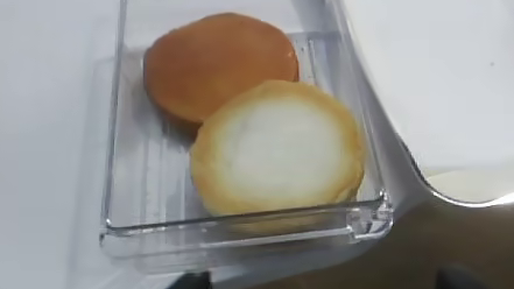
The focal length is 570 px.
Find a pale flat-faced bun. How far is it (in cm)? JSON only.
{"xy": [277, 147], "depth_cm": 30.3}
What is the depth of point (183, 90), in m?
0.34
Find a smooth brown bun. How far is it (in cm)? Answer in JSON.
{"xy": [220, 63], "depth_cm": 35.4}
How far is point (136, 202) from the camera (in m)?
0.33
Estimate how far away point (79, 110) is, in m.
0.36
